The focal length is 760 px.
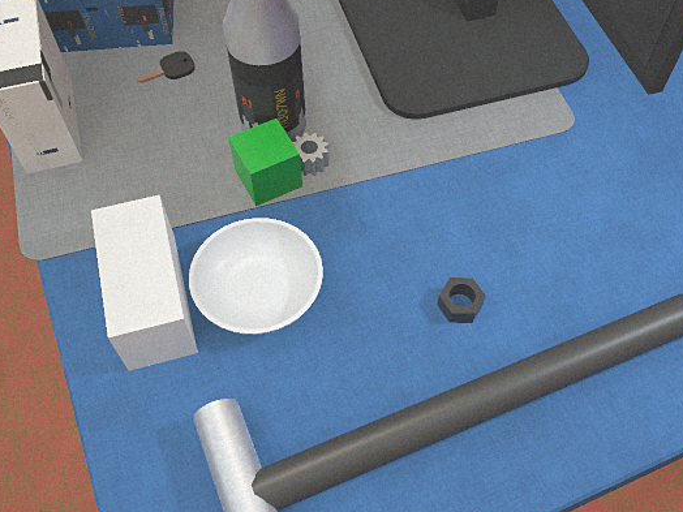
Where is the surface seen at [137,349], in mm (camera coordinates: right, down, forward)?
(-121, 56, 451)

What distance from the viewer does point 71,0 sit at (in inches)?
22.59

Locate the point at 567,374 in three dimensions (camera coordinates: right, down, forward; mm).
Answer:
(132, 69, 442)

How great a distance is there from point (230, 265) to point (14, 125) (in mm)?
173

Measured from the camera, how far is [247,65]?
1.614 ft

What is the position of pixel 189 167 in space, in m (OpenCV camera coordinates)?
(-0.111, -0.065, 0.552)

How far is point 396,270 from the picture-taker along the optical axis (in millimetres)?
506

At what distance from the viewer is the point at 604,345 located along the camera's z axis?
1.469 ft

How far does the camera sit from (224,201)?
1.758ft

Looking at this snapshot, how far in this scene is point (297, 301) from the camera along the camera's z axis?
486 mm

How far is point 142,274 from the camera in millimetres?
451

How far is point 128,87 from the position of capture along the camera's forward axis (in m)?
0.59

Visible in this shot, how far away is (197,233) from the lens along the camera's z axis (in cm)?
52.3
